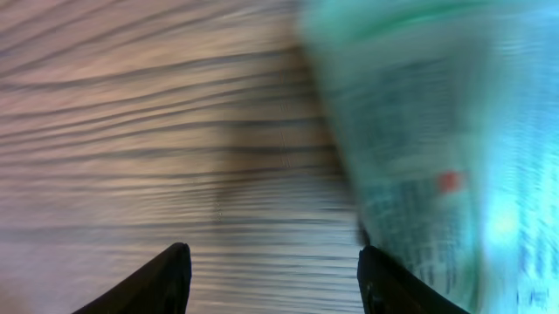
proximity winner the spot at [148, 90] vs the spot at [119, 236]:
The spot at [148, 90]
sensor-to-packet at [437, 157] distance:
8.9 centimeters
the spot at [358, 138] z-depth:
9.2 centimeters
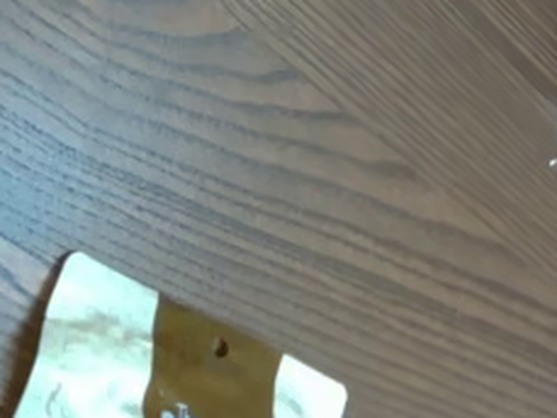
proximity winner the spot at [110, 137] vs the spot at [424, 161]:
The spot at [110, 137]
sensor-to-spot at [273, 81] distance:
33.5 centimeters
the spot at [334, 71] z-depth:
35.4 centimeters
